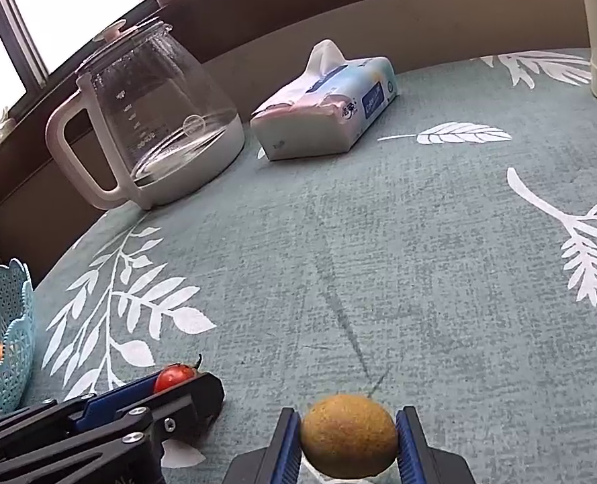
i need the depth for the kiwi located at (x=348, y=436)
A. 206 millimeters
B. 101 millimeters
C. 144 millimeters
B
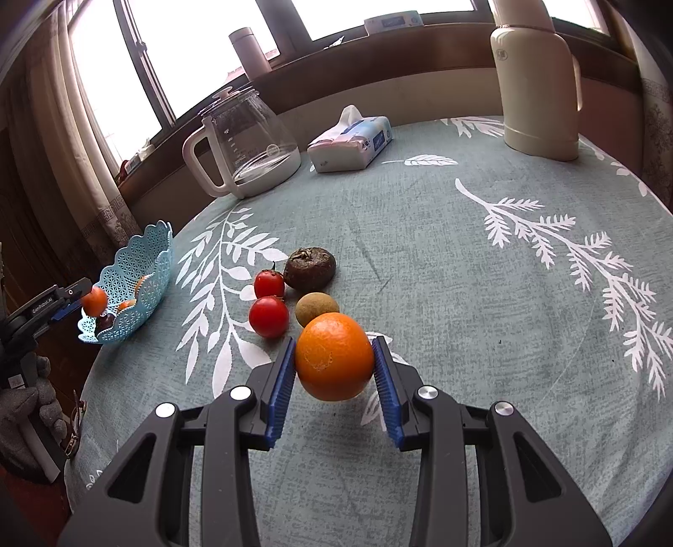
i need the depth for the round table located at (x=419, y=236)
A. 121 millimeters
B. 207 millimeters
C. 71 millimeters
B
